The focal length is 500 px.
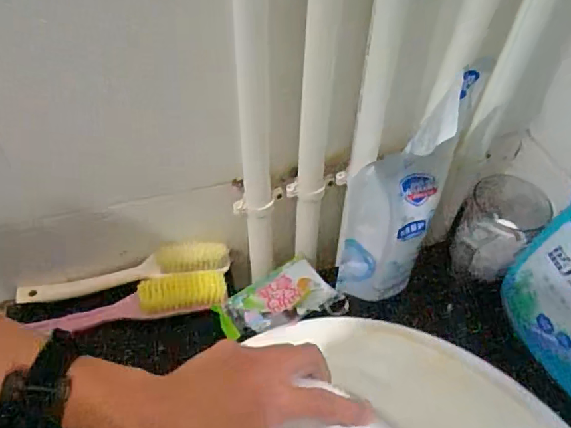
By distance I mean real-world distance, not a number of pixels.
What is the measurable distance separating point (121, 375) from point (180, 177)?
0.694ft

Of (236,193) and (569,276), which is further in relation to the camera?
(236,193)

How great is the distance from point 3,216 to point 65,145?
10.3 centimetres

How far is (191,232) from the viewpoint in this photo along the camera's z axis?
21.15 inches

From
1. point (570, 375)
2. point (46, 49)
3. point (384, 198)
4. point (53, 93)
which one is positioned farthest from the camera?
point (570, 375)

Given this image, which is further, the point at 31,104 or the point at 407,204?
the point at 407,204

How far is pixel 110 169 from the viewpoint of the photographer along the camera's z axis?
45.9 cm

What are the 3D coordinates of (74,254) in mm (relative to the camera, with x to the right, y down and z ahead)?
(-218, 42, 516)

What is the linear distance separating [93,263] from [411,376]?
342mm

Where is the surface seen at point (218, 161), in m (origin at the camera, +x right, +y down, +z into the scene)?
(-0.064, -0.050, 0.478)

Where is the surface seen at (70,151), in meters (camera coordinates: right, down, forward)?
(-0.188, -0.054, 0.435)

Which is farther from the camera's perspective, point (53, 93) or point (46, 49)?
point (53, 93)

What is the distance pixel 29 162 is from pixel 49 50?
0.405ft

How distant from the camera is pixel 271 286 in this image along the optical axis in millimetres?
526

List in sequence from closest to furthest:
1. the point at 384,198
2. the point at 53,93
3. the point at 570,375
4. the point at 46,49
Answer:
1. the point at 46,49
2. the point at 53,93
3. the point at 384,198
4. the point at 570,375

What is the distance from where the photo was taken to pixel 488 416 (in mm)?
452

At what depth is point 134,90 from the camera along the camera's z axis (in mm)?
391

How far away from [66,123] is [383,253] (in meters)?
0.303

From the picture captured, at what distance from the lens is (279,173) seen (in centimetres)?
50.1

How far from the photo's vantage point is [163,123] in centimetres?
42.9

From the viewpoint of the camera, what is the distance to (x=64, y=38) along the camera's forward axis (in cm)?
34.0

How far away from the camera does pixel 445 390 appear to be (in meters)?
0.469

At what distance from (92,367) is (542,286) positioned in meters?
0.399
